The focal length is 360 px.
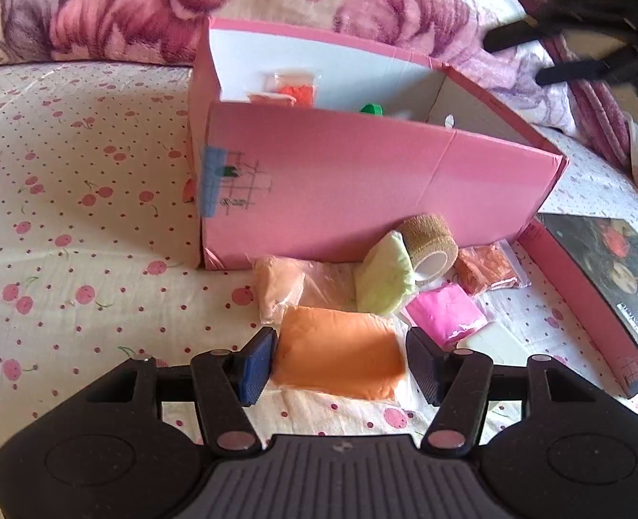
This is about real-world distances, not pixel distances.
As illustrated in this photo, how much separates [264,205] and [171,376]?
111mm

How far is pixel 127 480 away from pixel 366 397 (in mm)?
100

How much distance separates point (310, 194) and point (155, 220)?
11.2 centimetres

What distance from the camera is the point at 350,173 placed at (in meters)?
0.182

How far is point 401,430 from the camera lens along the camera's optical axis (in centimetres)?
16.0

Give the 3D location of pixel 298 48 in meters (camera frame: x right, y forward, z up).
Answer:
(-0.022, 0.299, 0.200)

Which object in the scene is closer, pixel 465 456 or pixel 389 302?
pixel 465 456

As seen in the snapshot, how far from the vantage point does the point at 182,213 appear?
0.767ft

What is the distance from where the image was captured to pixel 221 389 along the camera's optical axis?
8.0cm

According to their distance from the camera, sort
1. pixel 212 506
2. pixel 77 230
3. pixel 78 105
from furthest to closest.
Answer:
pixel 78 105 > pixel 77 230 > pixel 212 506

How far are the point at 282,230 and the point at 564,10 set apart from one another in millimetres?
187

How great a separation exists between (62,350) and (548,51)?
98.4 centimetres

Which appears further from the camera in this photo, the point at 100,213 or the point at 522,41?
the point at 100,213

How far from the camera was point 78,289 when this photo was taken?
0.560 feet

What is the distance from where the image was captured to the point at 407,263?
195 millimetres

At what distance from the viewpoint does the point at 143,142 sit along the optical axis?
0.927 ft

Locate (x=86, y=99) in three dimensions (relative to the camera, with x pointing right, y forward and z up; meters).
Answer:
(-0.264, 0.311, 0.175)

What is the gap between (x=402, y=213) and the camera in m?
0.218

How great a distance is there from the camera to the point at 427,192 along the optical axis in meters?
0.211

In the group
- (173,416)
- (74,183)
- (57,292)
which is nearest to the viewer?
(173,416)

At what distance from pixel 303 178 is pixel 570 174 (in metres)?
0.590

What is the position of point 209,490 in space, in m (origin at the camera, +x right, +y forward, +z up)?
(-0.018, 0.048, -0.037)

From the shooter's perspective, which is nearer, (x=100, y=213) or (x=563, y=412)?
(x=563, y=412)
